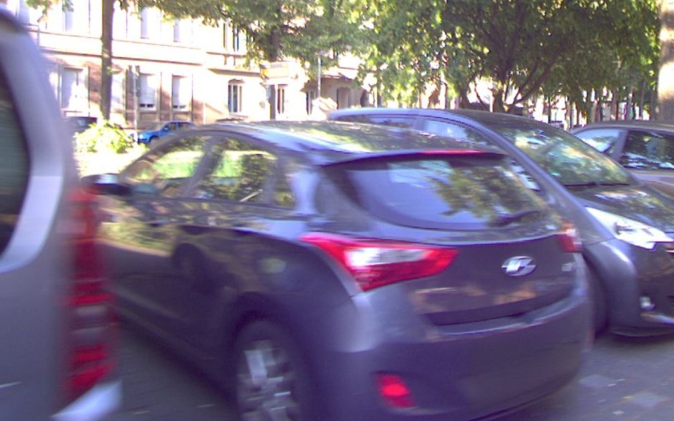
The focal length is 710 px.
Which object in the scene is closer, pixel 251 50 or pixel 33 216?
pixel 33 216

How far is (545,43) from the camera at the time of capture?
1822 cm

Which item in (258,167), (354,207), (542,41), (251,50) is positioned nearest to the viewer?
(258,167)

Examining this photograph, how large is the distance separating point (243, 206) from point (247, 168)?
11.4 inches

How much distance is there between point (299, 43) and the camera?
32243 millimetres

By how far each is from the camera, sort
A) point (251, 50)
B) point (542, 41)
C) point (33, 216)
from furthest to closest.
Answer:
1. point (251, 50)
2. point (542, 41)
3. point (33, 216)

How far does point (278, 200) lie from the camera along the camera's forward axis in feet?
11.1

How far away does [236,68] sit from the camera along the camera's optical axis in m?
44.1

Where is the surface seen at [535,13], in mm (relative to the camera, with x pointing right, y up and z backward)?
(5479, 5247, -19072)

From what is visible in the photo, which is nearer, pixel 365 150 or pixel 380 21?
pixel 365 150

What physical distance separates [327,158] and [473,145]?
757mm

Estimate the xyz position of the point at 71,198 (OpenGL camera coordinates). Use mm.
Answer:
(-856, 38, -2308)

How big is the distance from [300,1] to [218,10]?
17.7ft

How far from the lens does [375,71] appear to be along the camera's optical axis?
56.3ft

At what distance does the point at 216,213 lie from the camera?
3669mm

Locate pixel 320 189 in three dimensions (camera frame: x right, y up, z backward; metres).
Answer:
(-0.07, 0.10, -3.23)

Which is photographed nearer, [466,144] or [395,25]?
[466,144]

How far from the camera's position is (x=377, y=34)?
53.8 feet

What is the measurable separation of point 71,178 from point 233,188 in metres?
1.85

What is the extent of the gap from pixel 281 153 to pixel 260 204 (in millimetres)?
266

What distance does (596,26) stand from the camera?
17.0 meters

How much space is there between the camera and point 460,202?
3880 millimetres

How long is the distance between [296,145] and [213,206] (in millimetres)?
631
